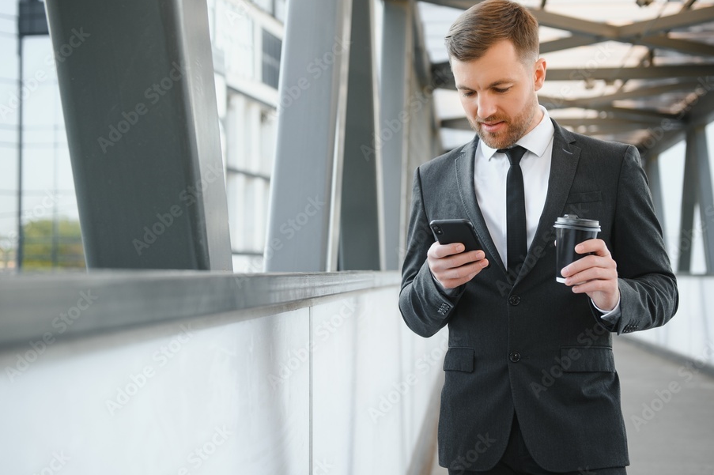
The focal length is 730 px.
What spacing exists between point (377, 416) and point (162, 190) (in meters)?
1.74

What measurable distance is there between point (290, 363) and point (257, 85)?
2259mm

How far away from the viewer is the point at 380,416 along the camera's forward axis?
9.64 ft

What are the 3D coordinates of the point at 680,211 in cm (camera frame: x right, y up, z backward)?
(604, 49, -1372)

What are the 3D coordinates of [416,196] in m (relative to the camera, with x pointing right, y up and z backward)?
(0.15, 0.10, -1.82)

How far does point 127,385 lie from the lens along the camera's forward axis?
2.70ft

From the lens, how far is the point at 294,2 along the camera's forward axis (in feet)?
10.1

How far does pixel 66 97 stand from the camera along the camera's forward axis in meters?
1.34

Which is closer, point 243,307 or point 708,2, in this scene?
point 243,307

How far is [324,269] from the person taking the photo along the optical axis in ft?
9.82

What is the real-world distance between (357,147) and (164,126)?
3.29m

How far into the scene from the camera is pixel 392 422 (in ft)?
11.0

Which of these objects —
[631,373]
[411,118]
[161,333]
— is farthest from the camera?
[631,373]

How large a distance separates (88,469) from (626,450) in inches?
48.1

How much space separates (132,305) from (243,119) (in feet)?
8.73

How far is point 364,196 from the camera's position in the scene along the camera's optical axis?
4.68m

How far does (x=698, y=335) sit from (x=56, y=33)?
35.5 ft

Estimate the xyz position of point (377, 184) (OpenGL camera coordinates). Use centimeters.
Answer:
(13, 34, -468)

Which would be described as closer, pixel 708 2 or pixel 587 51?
pixel 708 2

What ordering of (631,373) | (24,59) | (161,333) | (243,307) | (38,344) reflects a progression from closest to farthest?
(38,344), (161,333), (243,307), (24,59), (631,373)

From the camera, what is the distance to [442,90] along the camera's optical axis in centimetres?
1188

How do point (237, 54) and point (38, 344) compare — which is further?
point (237, 54)

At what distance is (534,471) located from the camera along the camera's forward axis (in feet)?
5.10
